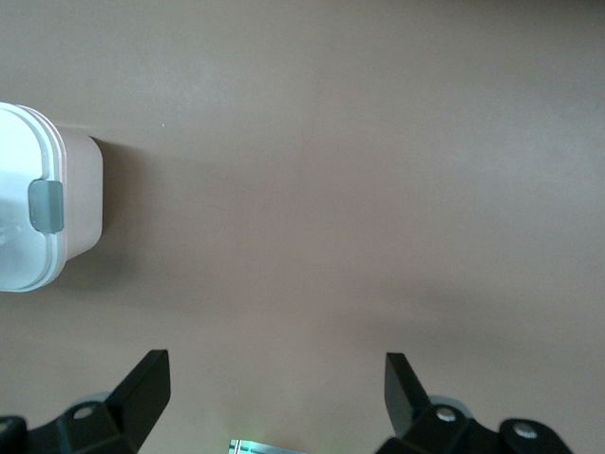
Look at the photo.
Operator: How far off is the surface at (198,371) from whoever took this picture (inches)?
Robot: 25.6 inches
Operator: Guess how far the box @ (81,199) is from the lens. Measure in inches.
Robot: 20.8 inches
Operator: Report the depth value at the surface at (447,362). Measure in inches.
Robot: 24.8 inches
Operator: Need depth of the surface at (408,269) from the camera. Measure in inches.
Robot: 23.8 inches
Operator: What is the depth value of the surface at (452,221) (inches)?
Robot: 23.2 inches
